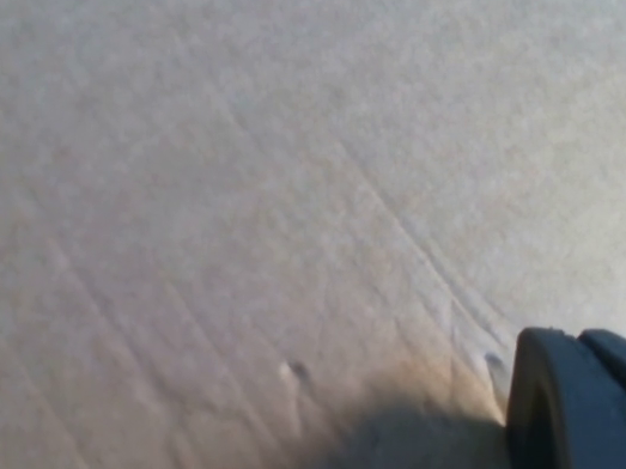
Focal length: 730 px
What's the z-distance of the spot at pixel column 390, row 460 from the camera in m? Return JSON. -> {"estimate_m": 0.083}
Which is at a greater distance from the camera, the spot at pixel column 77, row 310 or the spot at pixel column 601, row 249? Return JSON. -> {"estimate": "spot at pixel column 601, row 249"}
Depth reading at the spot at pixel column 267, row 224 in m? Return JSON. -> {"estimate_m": 0.094}
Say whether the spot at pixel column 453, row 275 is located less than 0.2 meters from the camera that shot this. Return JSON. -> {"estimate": true}
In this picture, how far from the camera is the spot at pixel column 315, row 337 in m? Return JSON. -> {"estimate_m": 0.088}
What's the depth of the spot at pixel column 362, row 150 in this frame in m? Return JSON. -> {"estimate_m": 0.106}
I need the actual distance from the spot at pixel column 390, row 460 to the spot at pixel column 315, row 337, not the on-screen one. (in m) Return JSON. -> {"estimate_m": 0.016}
